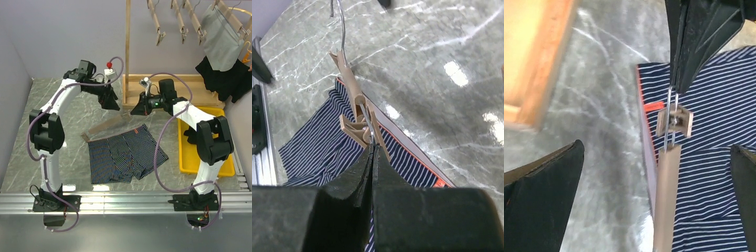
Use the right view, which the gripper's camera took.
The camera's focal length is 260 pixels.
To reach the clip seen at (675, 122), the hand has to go right.
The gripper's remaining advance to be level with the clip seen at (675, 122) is 0.051 m.
